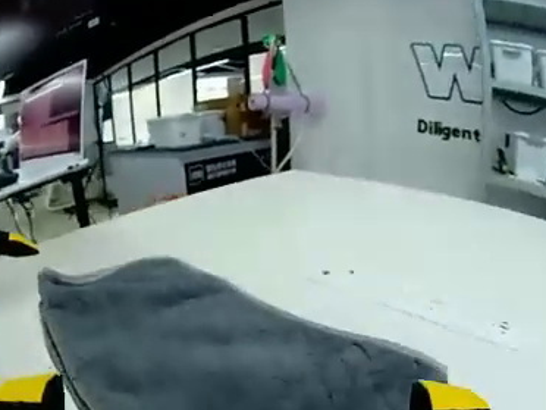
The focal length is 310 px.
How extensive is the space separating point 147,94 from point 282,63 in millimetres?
3773

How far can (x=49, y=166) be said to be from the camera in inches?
22.33

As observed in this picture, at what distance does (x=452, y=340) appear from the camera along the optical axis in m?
0.241

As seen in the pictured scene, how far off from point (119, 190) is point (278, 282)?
9.651 feet

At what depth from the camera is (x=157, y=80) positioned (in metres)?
4.904

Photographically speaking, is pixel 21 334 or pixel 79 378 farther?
pixel 21 334

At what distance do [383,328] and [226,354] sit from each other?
15.7 cm

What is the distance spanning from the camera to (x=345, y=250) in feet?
1.455

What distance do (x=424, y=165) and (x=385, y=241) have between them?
215.9cm

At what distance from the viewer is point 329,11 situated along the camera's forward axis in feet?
7.622

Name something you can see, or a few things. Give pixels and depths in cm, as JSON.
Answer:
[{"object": "towel", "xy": [226, 388], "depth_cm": 16.6}, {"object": "monitor", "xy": [52, 118], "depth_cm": 62.8}]

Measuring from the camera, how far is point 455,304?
0.967 feet

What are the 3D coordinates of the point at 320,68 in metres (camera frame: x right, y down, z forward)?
(0.441, -1.197, 2.521)

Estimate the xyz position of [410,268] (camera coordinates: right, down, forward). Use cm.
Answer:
(18.6, 7.9, 38.3)

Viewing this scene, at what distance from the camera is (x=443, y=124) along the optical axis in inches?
84.27

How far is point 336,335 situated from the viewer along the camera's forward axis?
0.694 feet

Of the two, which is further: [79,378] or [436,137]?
[436,137]

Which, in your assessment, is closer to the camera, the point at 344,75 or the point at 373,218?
the point at 373,218
